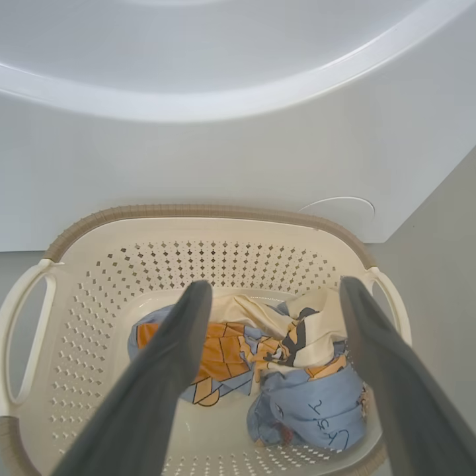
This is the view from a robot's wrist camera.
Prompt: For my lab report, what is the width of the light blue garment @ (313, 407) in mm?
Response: 55 millimeters

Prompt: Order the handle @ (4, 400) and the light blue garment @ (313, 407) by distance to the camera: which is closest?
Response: the handle

